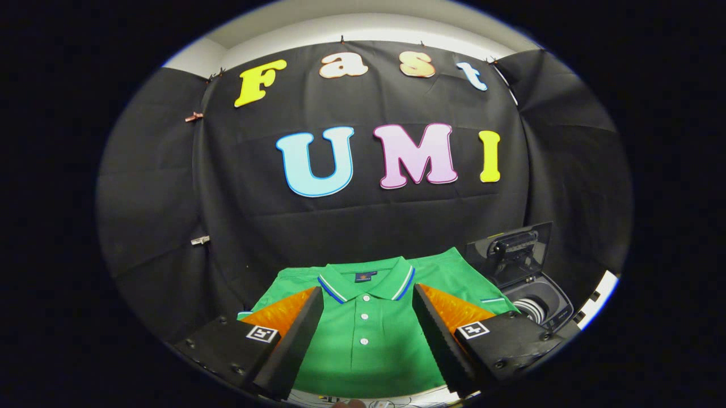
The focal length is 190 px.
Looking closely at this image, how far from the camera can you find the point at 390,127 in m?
0.724

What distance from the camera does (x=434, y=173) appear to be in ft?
2.547

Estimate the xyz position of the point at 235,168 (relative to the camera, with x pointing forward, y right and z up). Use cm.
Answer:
(69.4, -61.1, 23.6)

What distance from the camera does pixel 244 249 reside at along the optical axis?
0.797 metres

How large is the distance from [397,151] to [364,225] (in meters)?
0.396

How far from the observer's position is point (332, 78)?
643 millimetres

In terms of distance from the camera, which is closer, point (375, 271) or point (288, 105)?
point (375, 271)

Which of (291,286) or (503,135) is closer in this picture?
(291,286)

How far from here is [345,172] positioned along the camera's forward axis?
75.2 centimetres

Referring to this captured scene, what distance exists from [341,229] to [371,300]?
57.7 centimetres

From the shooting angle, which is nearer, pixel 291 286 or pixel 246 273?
pixel 291 286

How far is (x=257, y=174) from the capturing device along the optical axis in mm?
718

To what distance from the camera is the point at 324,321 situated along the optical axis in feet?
0.679

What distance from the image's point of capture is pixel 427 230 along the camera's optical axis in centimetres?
82.8

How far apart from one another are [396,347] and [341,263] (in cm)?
70.4

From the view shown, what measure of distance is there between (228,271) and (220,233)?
0.242 metres

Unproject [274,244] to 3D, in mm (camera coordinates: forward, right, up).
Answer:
(799, -437, -178)
